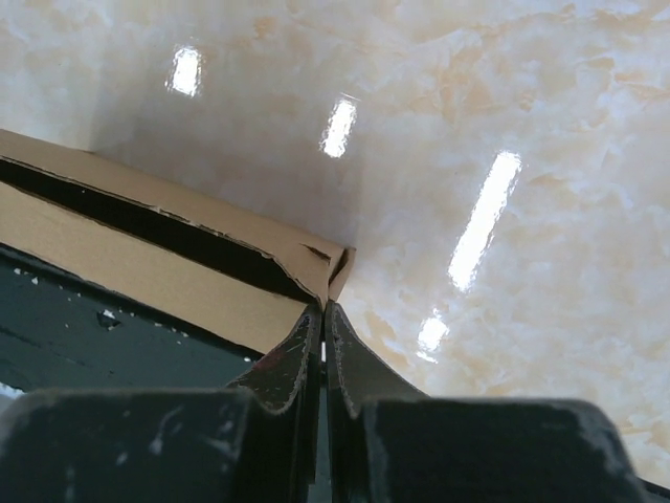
In this picture, how far from the camera is point (584, 114)?
A: 9 inches B: 18 inches
Answer: A: 9 inches
What's the depth to point (463, 225)?
A: 89 inches B: 44 inches C: 11 inches D: 22 inches
Answer: C: 11 inches
closest to cam between point (333, 146) and point (92, 290)?
A: point (333, 146) B: point (92, 290)
Answer: A: point (333, 146)
